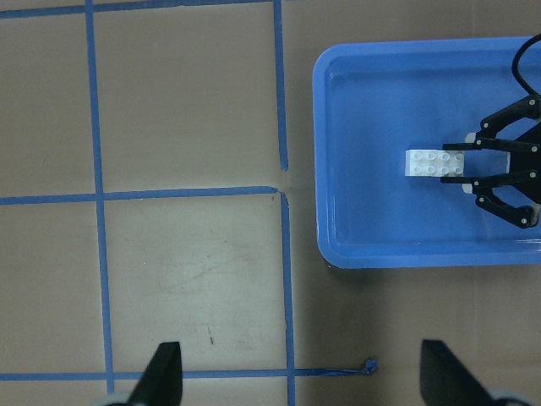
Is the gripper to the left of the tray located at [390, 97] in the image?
yep
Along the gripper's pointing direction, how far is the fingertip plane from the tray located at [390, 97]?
~34.6 centimeters
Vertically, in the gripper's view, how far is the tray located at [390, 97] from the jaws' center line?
up: 15.5 centimeters
